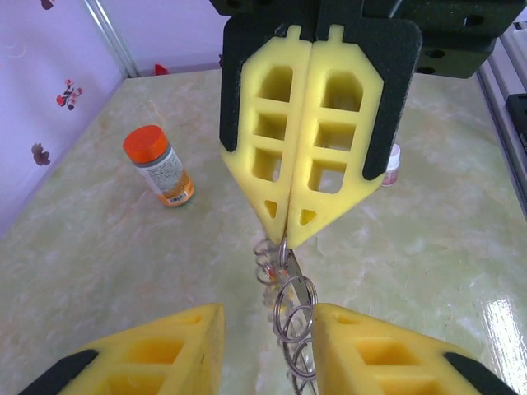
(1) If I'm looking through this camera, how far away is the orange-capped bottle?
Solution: approx. 38.5 centimeters
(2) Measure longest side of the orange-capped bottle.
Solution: approx. 11.6 centimeters
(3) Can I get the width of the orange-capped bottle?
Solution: approx. 5.0 centimeters
